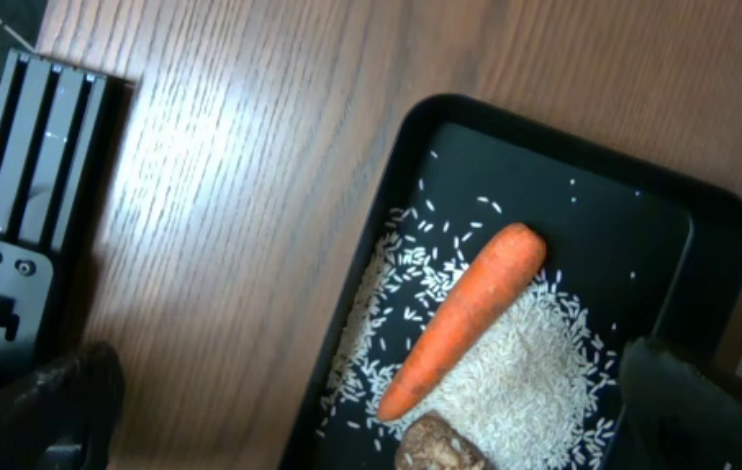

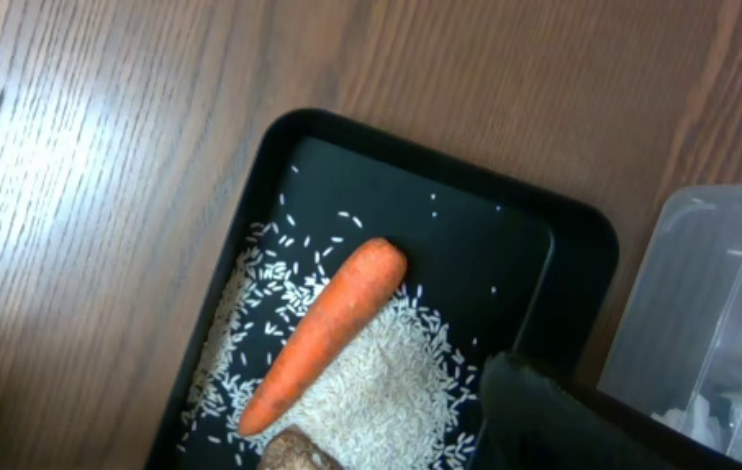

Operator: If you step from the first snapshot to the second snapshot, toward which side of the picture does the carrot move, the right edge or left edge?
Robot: left edge
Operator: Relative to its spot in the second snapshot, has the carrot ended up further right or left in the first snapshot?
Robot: right
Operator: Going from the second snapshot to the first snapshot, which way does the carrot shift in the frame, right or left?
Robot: right
